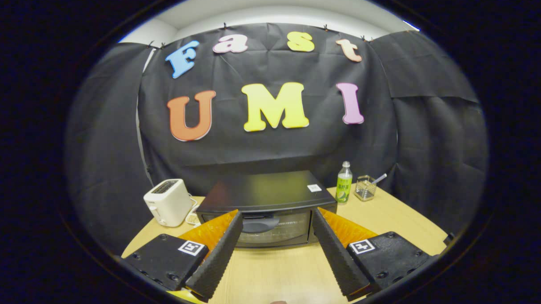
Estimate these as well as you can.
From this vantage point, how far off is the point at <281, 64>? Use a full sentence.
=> The point at <281, 64> sits 28.6 inches from the camera.
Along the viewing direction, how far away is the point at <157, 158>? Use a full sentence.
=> The point at <157, 158> lies at roughly 27.0 inches from the camera.
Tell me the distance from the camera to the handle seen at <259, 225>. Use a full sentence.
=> The camera is separated from the handle seen at <259, 225> by 9.7 inches.
